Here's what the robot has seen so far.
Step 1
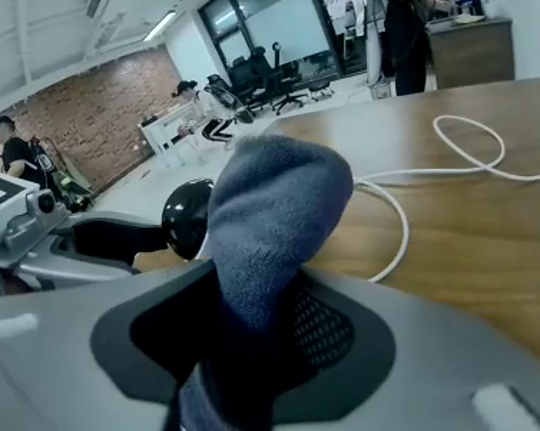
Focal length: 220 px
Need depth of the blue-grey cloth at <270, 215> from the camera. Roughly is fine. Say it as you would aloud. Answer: nine centimetres
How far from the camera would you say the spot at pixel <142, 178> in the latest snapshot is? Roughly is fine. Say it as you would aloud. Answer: three hundred thirty-nine centimetres
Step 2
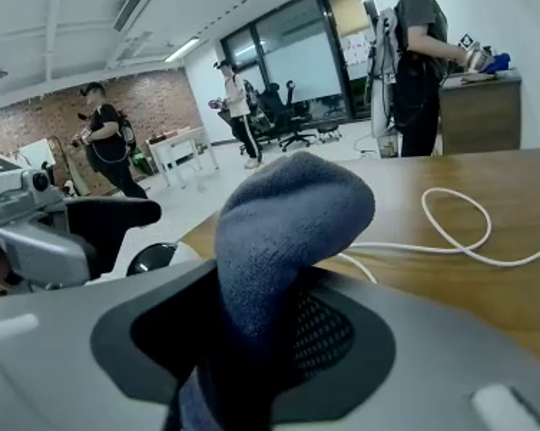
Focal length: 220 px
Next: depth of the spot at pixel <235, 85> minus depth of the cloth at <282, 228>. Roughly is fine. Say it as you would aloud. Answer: two hundred fifty-three centimetres
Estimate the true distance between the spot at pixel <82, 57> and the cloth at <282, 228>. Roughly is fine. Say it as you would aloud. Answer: five hundred six centimetres
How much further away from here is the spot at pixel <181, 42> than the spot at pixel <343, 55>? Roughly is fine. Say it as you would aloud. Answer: forty-eight centimetres
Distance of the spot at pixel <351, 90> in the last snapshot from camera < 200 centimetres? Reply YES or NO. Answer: NO
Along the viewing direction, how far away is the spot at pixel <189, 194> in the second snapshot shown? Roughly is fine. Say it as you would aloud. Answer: two hundred eighty-seven centimetres
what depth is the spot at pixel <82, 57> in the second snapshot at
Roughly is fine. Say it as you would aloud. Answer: two hundred forty-five centimetres
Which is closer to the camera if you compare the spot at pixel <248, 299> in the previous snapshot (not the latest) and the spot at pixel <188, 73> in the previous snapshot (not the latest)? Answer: the spot at pixel <248, 299> in the previous snapshot (not the latest)
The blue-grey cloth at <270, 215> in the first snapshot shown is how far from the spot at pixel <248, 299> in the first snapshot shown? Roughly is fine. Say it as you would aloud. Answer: four centimetres
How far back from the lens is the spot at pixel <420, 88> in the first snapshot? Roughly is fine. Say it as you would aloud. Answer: one hundred four centimetres
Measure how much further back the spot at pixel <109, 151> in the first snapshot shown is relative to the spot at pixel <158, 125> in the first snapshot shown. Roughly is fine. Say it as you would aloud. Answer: ninety-six centimetres
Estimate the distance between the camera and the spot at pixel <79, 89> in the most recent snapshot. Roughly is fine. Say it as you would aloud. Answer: two hundred ninety-five centimetres
